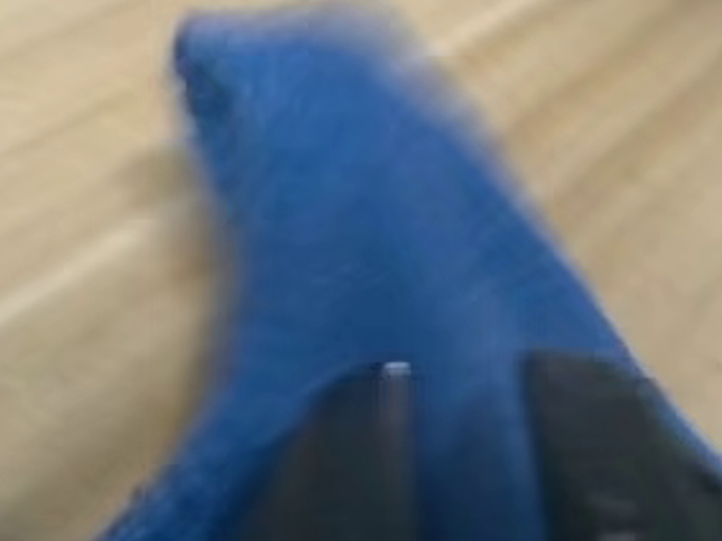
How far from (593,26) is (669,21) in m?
0.021

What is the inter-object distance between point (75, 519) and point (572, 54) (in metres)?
0.133

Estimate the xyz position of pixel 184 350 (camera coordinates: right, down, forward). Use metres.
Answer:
(-0.023, 0.010, 0.130)

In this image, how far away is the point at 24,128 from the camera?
0.467 ft

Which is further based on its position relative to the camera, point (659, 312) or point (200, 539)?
point (659, 312)

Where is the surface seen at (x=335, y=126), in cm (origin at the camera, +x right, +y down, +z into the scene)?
(-0.3, -1.9, 13.5)

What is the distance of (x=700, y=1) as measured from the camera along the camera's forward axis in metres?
0.223

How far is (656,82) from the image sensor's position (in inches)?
7.94

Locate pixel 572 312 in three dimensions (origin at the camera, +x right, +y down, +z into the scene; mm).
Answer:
(29, 6, 137)

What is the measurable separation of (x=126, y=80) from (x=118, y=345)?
0.151ft

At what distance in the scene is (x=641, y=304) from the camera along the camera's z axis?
166 millimetres

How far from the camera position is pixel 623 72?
0.655ft

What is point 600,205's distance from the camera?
0.580 ft

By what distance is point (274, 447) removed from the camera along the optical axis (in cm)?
10.4

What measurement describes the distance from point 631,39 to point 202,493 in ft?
0.480

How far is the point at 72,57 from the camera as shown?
0.153m

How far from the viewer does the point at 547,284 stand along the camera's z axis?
5.40 inches

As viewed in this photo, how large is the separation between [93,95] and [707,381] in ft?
0.349

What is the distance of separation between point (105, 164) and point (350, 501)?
8.2 cm

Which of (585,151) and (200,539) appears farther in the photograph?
(585,151)
